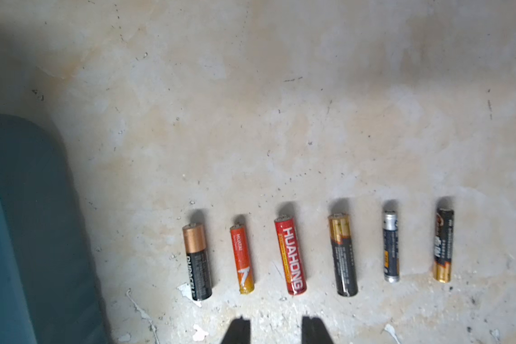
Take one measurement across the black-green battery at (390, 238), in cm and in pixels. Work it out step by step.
Real size ≈ 4.4 cm
Endpoints: (390, 211), (391, 282)
Apparent size = √((391 − 390)² + (282 − 211)²) = 71 px
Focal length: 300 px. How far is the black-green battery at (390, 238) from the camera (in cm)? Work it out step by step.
Depth = focal length × real size / apparent size = 300 × 4.4 / 71 = 18.6 cm
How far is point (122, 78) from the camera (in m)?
0.22
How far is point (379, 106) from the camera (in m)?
0.20
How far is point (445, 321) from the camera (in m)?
0.20
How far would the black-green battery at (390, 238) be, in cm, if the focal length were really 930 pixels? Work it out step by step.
Depth = focal length × real size / apparent size = 930 × 4.4 / 71 = 57.6 cm
